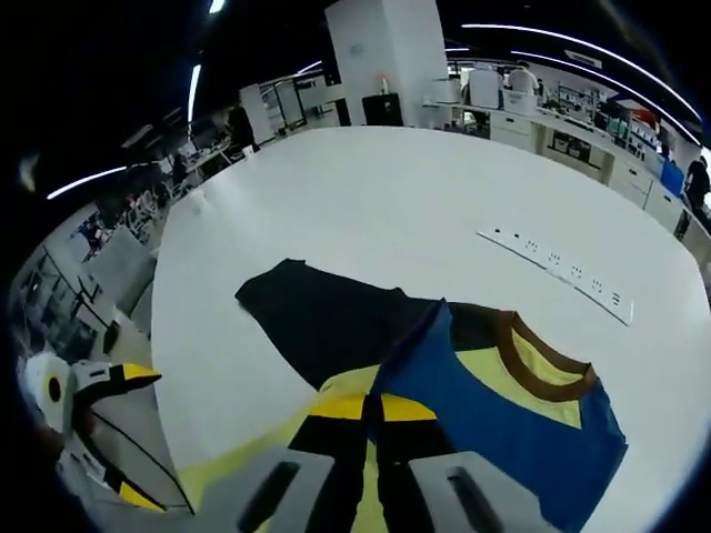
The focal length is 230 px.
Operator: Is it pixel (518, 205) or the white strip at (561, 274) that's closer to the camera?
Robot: the white strip at (561, 274)
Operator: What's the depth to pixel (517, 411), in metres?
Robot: 0.162 m
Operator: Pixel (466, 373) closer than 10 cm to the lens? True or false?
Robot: false
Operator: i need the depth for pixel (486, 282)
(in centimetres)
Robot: 27.4 cm
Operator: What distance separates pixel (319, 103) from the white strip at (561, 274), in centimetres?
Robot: 619.2 cm
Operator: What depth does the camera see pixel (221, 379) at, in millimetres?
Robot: 239 mm
